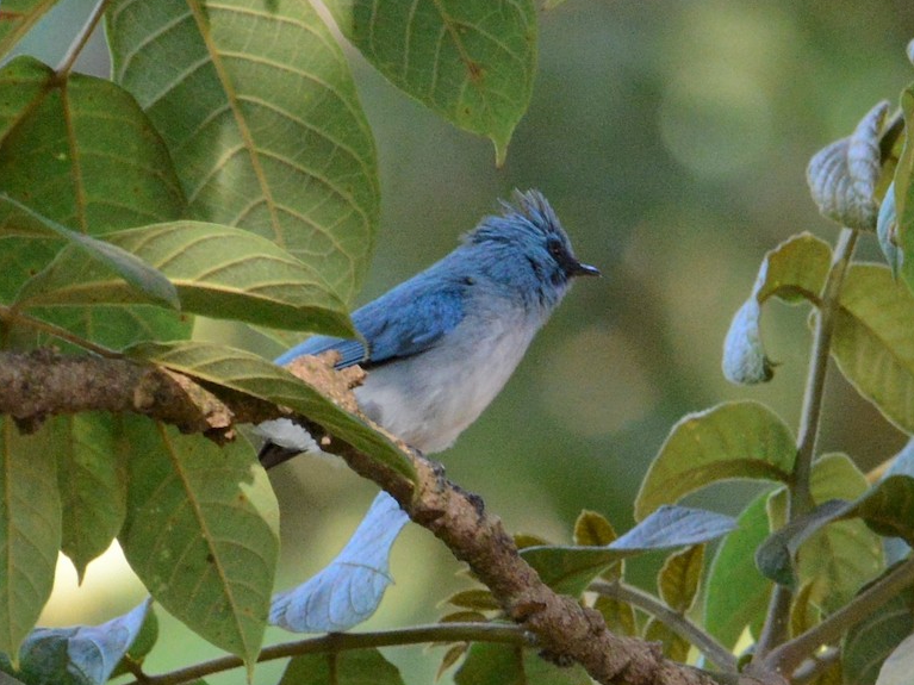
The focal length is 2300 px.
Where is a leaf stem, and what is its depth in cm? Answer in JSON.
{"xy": [810, 423], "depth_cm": 57.3}
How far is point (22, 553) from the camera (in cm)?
47.4
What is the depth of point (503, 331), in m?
0.842
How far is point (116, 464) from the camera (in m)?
0.494
